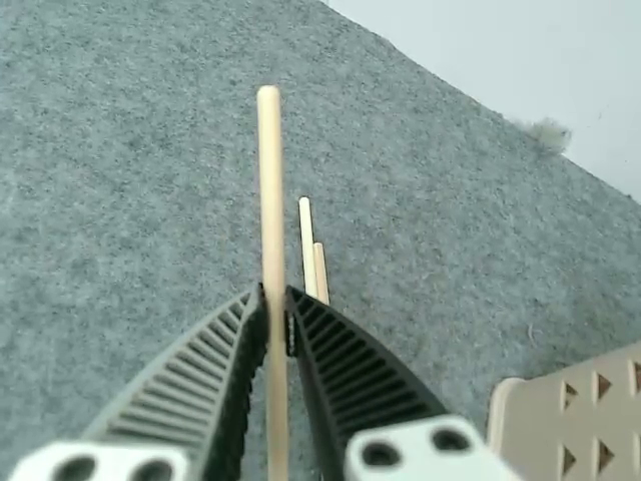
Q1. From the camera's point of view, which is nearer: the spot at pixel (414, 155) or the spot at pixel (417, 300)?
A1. the spot at pixel (417, 300)

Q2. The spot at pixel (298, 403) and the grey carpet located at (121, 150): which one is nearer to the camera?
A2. the spot at pixel (298, 403)

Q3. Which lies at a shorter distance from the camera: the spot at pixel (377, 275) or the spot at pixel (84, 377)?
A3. the spot at pixel (84, 377)

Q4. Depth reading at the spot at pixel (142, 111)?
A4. 23.7cm

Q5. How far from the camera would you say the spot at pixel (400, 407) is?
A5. 8.3cm

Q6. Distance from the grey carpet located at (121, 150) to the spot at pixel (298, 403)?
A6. 14.6cm

